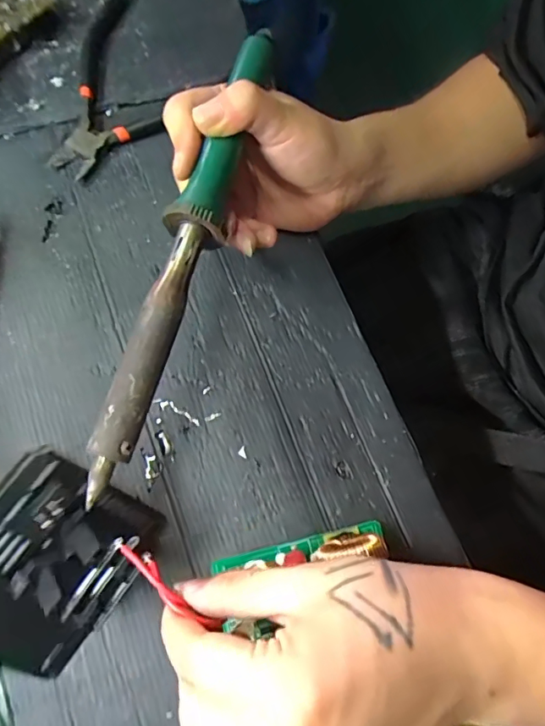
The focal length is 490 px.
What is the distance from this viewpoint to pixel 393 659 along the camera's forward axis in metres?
0.169

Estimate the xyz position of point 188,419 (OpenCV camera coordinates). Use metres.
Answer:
(-0.052, 0.035, 0.301)

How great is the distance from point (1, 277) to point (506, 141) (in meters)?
0.380

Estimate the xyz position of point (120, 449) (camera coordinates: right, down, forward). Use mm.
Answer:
(-67, 38, 215)

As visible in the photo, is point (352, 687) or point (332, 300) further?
point (332, 300)

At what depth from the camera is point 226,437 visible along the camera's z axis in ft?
0.976

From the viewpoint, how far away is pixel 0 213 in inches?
13.27

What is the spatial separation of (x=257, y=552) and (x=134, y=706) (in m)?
0.101

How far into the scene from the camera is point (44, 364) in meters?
0.310

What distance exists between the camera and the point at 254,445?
29.5 cm

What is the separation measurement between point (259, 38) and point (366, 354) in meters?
0.196

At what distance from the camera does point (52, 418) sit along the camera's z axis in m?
0.298

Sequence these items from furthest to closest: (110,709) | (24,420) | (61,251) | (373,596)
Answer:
1. (61,251)
2. (24,420)
3. (110,709)
4. (373,596)

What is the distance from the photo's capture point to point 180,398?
1.000 feet

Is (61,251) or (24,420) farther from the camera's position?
(61,251)

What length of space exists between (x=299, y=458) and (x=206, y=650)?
0.130 metres

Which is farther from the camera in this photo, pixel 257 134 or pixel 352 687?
pixel 257 134

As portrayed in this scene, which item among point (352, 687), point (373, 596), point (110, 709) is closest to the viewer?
point (352, 687)

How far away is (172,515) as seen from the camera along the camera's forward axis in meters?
0.282

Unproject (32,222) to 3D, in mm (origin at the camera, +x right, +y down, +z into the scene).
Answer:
(-165, -96, 336)

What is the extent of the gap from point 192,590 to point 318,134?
0.246 metres

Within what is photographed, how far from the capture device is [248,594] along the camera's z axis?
205 millimetres

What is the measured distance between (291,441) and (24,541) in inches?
5.88
